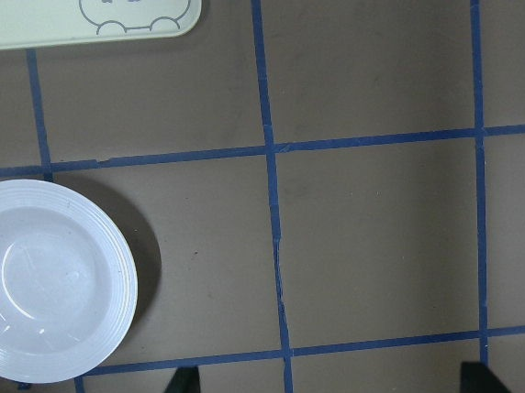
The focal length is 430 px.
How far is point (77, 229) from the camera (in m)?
0.456
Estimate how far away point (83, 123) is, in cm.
46.3
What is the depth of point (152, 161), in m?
0.472
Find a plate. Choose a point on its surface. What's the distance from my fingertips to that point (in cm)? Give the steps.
Where the fingertips would meet: pixel (327, 373), depth ≈ 16.0 cm
Plate: pixel (55, 279), depth ≈ 47.7 cm
Ahead = object depth - fingertip depth = 47.7 - 16.0 = 31.7 cm
Right of the fingertips ≈ -28.1 cm
Down from the fingertips ≈ 1.0 cm
Straight-line distance = √(ahead² + right² + down²) = √(31.7² + (-28.1)² + 1.0²) = 42.4 cm
